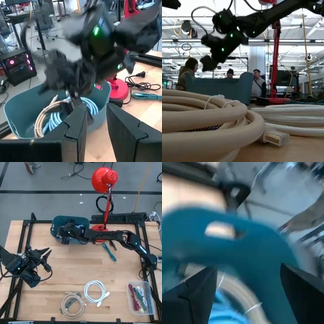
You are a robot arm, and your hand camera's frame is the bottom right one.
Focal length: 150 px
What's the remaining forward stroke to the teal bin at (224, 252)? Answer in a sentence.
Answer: The teal bin at (224, 252) lies ahead of the gripper tips, along the gripper axis, by 10.9 cm.
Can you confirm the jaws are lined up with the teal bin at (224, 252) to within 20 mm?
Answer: No
